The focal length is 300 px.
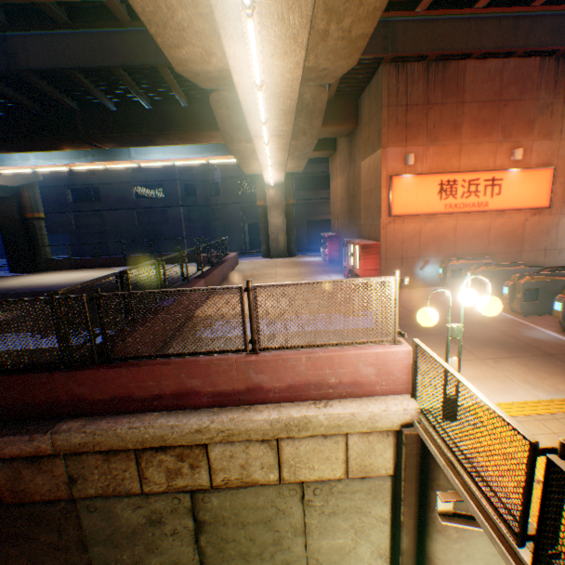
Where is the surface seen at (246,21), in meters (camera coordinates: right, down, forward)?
(-0.54, -3.97, 4.54)

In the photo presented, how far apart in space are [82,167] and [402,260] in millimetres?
22189

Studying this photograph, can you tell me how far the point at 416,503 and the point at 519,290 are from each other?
685 cm

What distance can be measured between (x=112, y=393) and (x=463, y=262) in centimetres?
1286

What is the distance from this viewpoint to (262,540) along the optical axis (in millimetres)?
5577

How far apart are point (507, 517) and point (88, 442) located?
5.81 meters

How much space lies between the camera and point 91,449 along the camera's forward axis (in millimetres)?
4890

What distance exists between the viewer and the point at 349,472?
17.3 feet

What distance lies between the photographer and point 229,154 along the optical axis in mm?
20199

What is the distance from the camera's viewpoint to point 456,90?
1148 centimetres

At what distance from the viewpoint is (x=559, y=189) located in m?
12.3

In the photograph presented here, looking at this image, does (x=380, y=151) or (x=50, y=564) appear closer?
(x=50, y=564)

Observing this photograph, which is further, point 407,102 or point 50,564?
point 407,102

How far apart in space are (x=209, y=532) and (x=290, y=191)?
2339 centimetres

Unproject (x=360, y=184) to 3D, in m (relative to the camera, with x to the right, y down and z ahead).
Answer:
(3.99, -5.02, 15.12)

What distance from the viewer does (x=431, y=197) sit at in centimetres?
1209

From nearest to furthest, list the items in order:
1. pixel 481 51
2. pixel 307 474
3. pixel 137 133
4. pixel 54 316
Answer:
pixel 54 316, pixel 307 474, pixel 481 51, pixel 137 133

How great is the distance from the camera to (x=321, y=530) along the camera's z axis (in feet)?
18.2

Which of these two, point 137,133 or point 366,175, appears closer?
point 366,175

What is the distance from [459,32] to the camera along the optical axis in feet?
36.6

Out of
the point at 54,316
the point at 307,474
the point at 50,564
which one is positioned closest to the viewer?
the point at 54,316

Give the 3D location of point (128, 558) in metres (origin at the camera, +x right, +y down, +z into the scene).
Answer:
(-2.86, 5.16, 5.62)

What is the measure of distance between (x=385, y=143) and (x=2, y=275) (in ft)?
101
